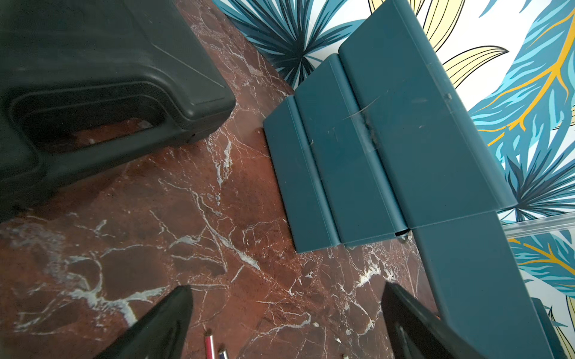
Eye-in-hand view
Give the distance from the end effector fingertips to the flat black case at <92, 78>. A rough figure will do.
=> The gap is 180 mm.
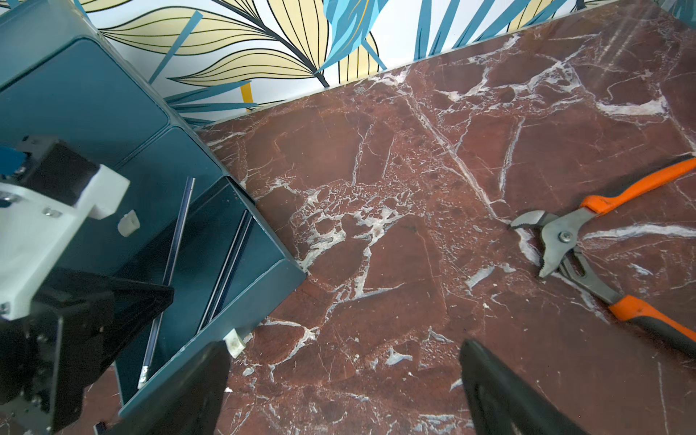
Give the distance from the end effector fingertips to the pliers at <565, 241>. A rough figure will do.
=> The gap is 255 mm.
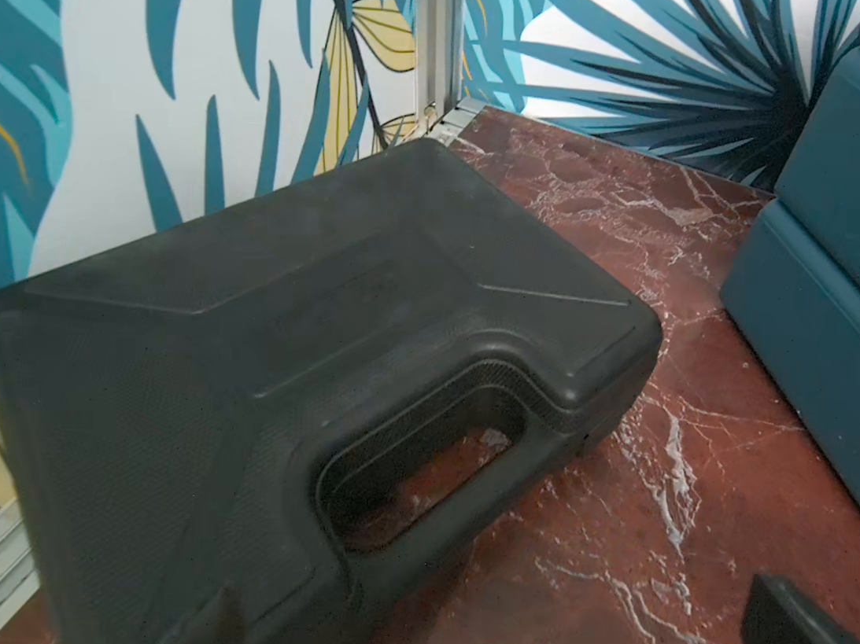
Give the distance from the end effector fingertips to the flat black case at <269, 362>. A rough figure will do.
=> The gap is 139 mm.
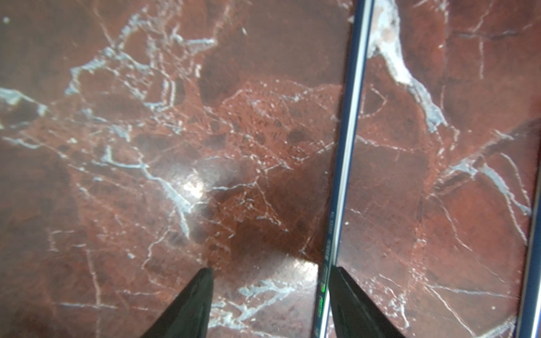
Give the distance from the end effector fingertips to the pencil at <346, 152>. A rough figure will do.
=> The gap is 68 mm.
